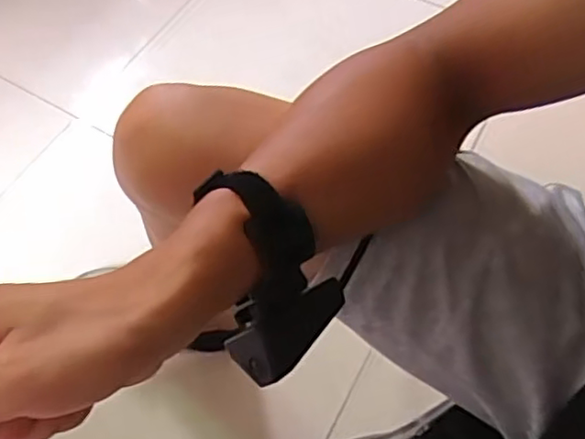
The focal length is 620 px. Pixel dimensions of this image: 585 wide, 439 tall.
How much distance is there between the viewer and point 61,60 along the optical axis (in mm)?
1299

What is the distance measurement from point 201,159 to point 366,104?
119 millimetres

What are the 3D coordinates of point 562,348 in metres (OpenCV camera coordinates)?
(0.165, 0.078, 0.444)

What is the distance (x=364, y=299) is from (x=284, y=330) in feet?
0.42

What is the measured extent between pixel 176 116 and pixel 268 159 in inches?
4.20

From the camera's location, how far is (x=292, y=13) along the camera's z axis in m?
1.27

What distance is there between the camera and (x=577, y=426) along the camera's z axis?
1.457 ft

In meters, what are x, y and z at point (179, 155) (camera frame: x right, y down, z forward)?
(-0.078, -0.044, 0.413)

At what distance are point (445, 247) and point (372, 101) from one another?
0.12 meters

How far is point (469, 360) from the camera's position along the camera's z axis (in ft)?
1.52

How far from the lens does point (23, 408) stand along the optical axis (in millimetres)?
242

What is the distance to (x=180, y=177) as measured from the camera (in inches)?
16.31

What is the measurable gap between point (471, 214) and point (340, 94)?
14.0 centimetres

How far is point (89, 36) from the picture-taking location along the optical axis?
1.35 metres

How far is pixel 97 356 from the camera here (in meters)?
0.25

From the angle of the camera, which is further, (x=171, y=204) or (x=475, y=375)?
(x=475, y=375)

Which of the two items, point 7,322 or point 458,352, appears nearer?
point 7,322

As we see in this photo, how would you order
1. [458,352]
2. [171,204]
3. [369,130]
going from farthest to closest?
1. [458,352]
2. [171,204]
3. [369,130]

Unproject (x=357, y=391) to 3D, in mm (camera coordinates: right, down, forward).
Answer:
(72, 210, 831)

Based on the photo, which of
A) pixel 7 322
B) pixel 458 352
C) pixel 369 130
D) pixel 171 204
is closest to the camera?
pixel 7 322

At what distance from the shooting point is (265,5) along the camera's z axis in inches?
49.25

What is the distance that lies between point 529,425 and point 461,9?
291mm
